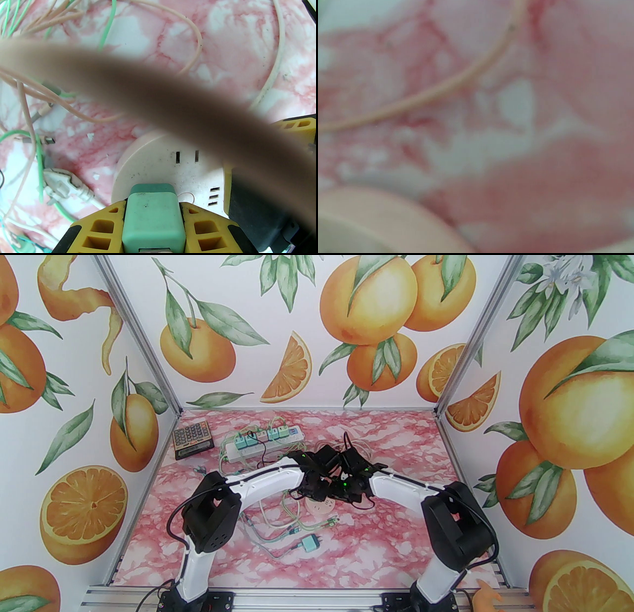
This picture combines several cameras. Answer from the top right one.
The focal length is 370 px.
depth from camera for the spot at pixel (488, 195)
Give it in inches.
4.3 in.
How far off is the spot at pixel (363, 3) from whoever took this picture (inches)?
4.6 in.
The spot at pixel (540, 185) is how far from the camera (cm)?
10.3 cm.
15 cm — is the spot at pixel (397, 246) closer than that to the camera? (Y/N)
Y.
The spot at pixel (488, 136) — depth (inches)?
4.2 in.
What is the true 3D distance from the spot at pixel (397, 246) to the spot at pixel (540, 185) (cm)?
4.4 cm.
